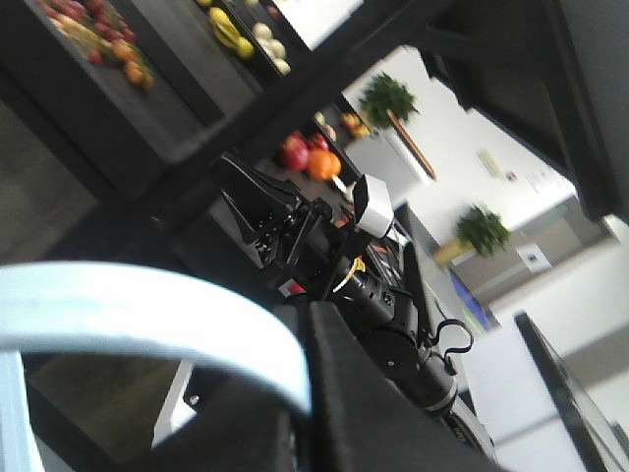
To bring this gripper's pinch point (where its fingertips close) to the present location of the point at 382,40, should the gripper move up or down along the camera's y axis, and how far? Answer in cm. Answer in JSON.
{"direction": "up", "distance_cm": 28.8}

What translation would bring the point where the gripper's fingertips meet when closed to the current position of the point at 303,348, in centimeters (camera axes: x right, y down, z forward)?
(0.0, -0.1, -1.2)

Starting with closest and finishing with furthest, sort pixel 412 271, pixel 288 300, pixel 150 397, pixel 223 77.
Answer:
1. pixel 288 300
2. pixel 150 397
3. pixel 223 77
4. pixel 412 271

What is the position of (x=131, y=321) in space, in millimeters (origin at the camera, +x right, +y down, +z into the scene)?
(-25, 15, 70)

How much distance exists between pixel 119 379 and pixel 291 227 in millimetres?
765

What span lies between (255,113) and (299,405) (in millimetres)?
717

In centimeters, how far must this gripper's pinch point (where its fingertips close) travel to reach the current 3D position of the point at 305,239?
30.5

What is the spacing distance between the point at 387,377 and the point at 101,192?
1.889 ft

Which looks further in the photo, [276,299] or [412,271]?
[412,271]

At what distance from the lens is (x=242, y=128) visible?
780 millimetres

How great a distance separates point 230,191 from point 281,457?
36.8 cm

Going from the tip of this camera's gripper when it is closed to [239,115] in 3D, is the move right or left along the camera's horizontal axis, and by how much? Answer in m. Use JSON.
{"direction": "left", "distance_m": 0.103}

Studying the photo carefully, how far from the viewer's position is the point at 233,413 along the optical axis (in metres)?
0.072

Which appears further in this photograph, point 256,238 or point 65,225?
point 65,225

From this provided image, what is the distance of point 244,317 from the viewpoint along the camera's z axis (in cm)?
8.4

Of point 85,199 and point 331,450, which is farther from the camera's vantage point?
point 85,199

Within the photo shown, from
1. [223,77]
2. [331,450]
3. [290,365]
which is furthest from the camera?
[223,77]

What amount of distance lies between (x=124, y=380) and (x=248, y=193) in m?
0.762

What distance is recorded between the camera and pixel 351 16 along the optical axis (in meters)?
0.697

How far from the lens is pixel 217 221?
2.597 ft

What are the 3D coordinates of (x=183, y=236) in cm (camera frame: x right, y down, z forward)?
(-19.9, 3.2, 80.4)

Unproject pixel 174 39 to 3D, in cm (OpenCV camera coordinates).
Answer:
(-37.2, -51.4, 141.0)

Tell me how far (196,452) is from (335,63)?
71.3cm

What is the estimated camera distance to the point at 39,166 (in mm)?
868

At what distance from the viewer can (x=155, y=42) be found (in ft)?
4.088

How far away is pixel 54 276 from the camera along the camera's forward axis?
0.073 metres

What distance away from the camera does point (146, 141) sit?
0.763 m
